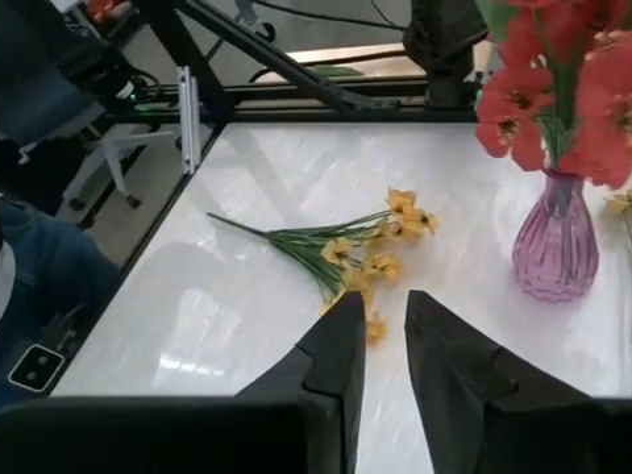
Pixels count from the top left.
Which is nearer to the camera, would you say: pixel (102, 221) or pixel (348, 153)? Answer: Pixel (348, 153)
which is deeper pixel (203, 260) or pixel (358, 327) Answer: Pixel (203, 260)
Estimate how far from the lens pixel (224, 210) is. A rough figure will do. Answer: Approx. 23 inches
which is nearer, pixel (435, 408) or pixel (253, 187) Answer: Pixel (435, 408)
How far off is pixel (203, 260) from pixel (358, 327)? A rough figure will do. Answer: Approx. 19 inches
